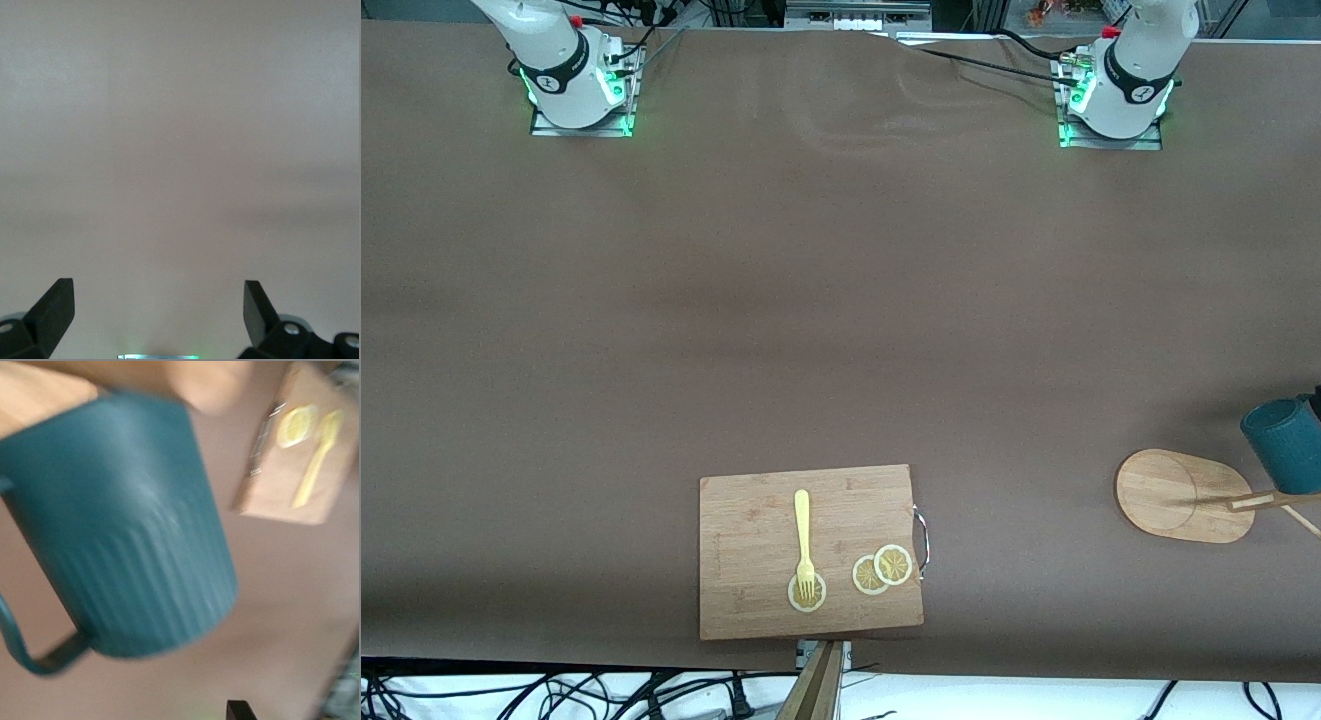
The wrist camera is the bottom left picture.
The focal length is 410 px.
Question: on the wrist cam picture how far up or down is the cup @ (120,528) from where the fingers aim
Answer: Offset is 0.073 m up.

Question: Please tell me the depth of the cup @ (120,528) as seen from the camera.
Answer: It's roughly 0.141 m from the lens.

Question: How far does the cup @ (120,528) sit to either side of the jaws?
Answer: Roughly 0.006 m to the right.

